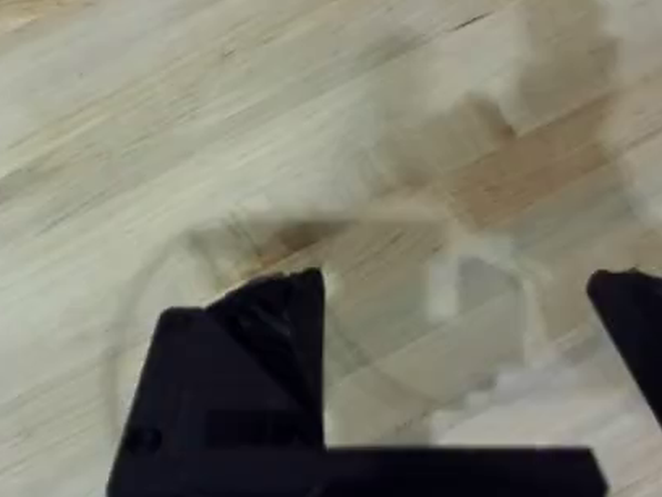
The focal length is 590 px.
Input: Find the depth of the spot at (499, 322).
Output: 41cm
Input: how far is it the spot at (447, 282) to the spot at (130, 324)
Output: 22cm
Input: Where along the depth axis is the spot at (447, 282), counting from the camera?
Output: 41cm
